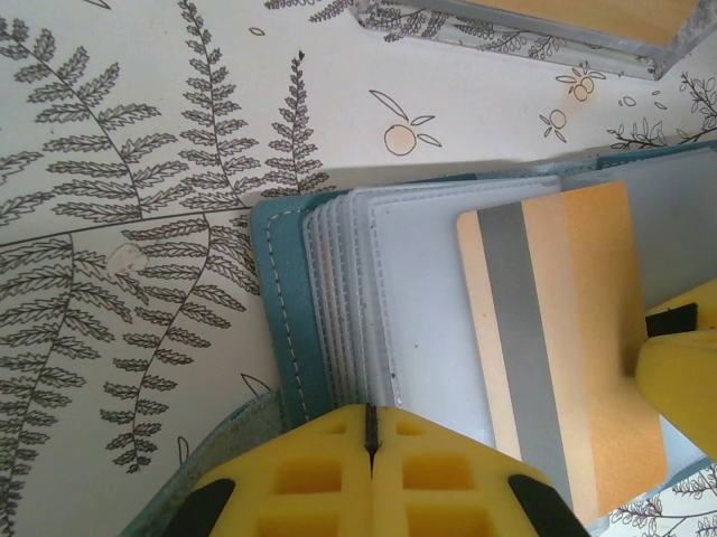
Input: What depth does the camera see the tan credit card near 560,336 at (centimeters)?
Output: About 10.7 cm.
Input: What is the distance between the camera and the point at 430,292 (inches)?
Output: About 3.8 in.
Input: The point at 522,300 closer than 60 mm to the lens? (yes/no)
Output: No.
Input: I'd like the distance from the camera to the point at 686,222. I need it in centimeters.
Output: About 13.2 cm.
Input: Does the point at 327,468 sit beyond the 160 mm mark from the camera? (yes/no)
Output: No.
